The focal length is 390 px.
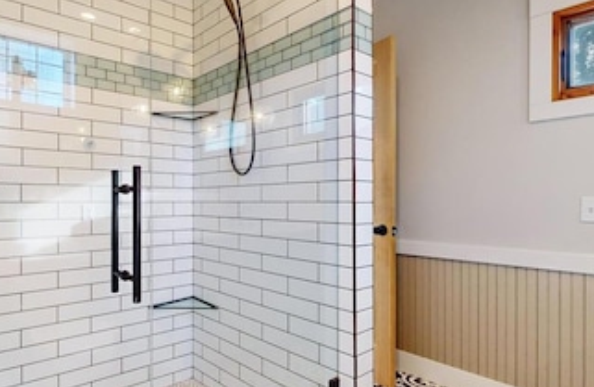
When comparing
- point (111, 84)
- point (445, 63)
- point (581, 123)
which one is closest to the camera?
point (111, 84)

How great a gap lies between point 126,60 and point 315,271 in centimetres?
131

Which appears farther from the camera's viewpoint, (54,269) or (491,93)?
(491,93)

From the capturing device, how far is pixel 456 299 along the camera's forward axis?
93.8 inches

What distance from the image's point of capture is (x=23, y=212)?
1397 millimetres

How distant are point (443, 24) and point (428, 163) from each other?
75 centimetres

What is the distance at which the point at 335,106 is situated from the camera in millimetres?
1507

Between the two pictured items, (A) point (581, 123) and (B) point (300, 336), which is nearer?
(B) point (300, 336)

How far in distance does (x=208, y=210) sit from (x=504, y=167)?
58.7 inches

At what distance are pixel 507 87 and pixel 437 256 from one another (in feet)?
2.96

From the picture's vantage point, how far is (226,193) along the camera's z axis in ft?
6.24

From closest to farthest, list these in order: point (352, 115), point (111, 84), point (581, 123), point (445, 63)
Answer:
point (352, 115)
point (111, 84)
point (581, 123)
point (445, 63)

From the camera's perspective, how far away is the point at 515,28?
2357 millimetres

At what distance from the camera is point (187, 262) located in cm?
195

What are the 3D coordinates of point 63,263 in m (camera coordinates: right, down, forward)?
(-1.04, 0.31, 1.51)

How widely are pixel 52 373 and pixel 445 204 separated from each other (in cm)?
223

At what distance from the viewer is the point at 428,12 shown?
2624 mm

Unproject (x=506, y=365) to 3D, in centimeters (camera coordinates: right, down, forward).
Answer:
(100, 90, 217)

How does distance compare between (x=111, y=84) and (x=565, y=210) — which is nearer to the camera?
(x=111, y=84)

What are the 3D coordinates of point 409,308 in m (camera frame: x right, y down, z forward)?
(0.63, 0.73, 2.53)

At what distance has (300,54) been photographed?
167cm

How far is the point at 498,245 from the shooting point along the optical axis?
2288 mm

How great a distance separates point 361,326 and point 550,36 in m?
1.66
